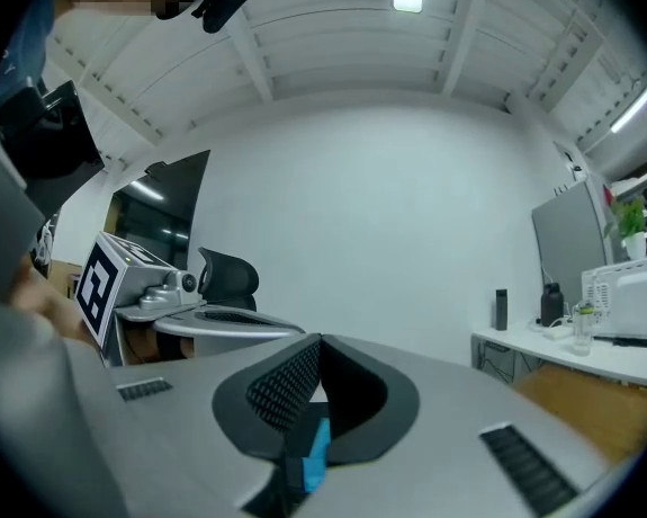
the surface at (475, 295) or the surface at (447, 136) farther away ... the surface at (447, 136)
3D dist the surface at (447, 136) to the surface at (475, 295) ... 1.103 meters
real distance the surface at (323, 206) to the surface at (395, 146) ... 0.649 meters
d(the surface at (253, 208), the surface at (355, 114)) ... 1.047 meters
